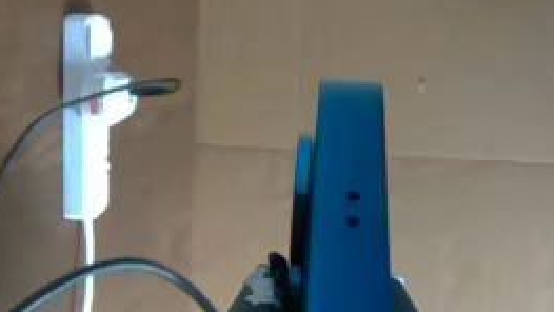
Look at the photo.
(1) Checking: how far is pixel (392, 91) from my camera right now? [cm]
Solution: Maybe 102.8 cm.
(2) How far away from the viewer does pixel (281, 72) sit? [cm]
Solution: Somewhere near 106.5 cm.
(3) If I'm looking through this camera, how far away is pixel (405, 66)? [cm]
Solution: 101.8 cm, roughly.
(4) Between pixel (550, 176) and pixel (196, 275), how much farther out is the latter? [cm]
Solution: About 16.3 cm.
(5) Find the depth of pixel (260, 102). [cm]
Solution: Looks like 108.0 cm.
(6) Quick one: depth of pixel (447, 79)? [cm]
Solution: I'd estimate 100.6 cm.
